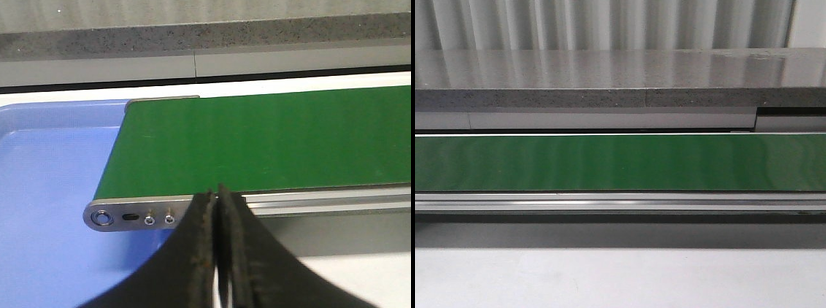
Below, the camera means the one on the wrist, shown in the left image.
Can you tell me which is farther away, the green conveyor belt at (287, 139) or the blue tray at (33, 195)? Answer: blue tray
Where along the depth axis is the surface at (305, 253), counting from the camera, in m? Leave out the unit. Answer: 0.288
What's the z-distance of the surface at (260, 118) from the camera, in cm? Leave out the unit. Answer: 32.7
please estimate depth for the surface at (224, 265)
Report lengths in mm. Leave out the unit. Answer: 102
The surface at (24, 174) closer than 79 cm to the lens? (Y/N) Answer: Y.
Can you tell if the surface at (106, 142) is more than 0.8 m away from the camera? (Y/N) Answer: N.
